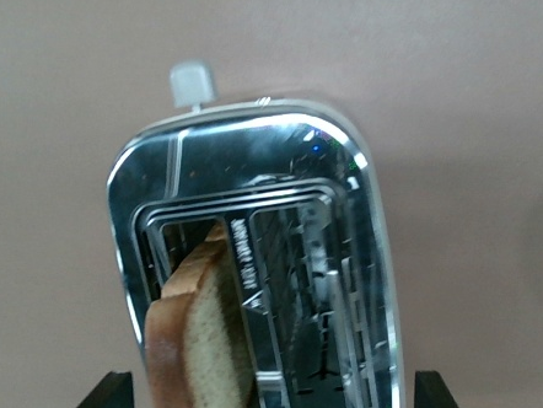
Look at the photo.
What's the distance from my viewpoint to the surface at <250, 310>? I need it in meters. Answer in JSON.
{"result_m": 0.273}
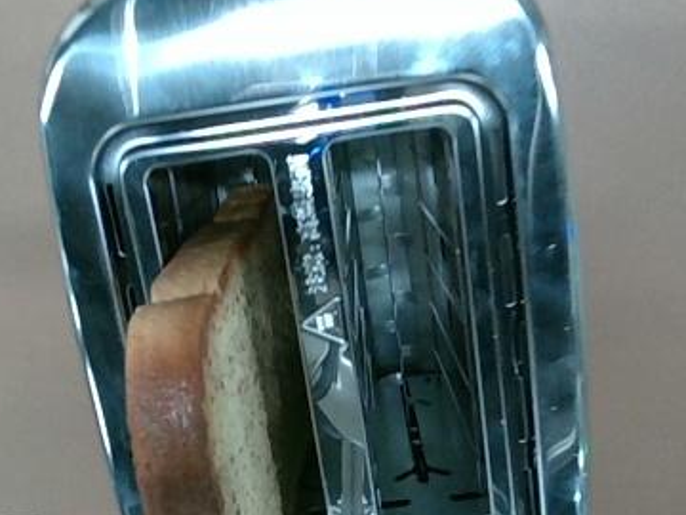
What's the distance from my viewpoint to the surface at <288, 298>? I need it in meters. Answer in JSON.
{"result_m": 0.272}
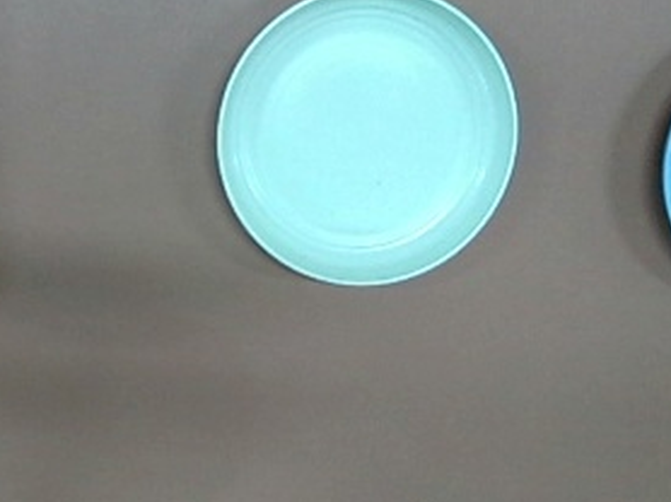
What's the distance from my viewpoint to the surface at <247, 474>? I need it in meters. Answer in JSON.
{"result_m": 0.683}
